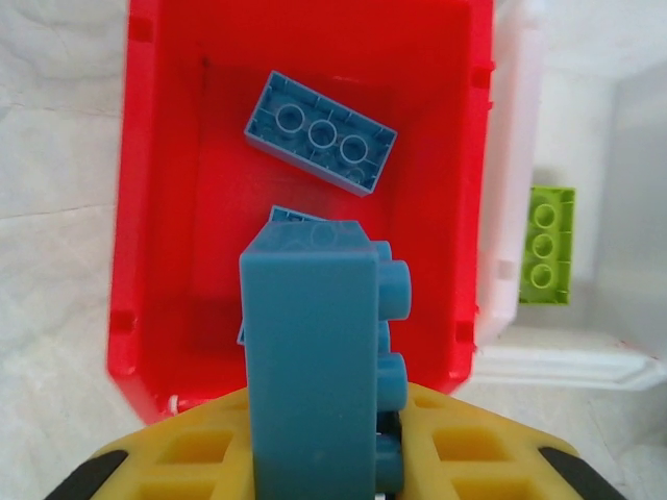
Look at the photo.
(1) Determine the distance from the blue bricks at <321, 133> to the red bin at <134, 208>. Roughly is fine.
Solution: 9 cm
(2) What depth does the camera see the blue bricks at <321, 133> at? Roughly is fine.
Solution: 19 cm
(3) Give me the direct distance from the spot at <599, 122> to the spot at <107, 158>. Roughly is fine.
Solution: 26 cm
(4) So is the spot at <326, 67> further from the camera than 10 cm, would you say? Return a boolean.
Solution: true
(5) Between the blue brick at <312, 354> and the spot at <152, 18>, which is nearer the lens?
Solution: the blue brick at <312, 354>
(6) More than 8.1 cm between the camera and the spot at <344, 184>? Return a boolean.
Solution: true
(7) Can you see whether the spot at <423, 240> or the red bin at <134, 208> is farther from the camera?
Solution: the spot at <423, 240>
